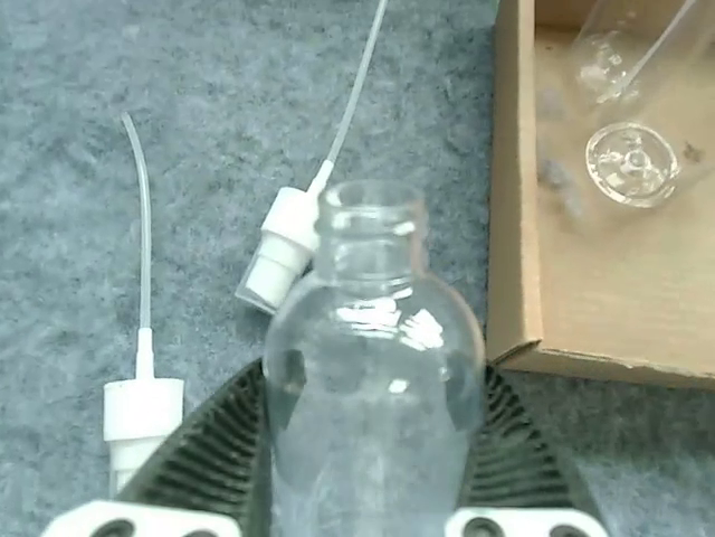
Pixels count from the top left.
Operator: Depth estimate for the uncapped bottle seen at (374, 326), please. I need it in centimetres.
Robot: approx. 9.6 cm
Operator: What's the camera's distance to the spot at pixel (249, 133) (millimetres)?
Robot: approx. 201 mm
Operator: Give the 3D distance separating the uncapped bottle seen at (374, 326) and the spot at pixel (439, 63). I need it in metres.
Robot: approx. 0.157 m
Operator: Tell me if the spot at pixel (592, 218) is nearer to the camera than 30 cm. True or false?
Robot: true
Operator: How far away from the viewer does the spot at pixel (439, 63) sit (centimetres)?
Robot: approx. 21.5 cm
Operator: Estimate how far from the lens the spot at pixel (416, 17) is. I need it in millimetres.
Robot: approx. 222 mm
